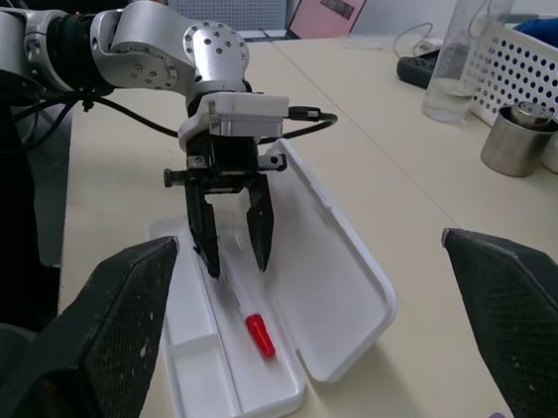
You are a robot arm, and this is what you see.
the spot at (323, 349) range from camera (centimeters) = 28
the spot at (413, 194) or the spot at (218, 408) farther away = spot at (413, 194)
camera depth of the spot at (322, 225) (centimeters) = 29
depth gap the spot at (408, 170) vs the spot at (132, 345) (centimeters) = 44
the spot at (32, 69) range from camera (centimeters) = 33
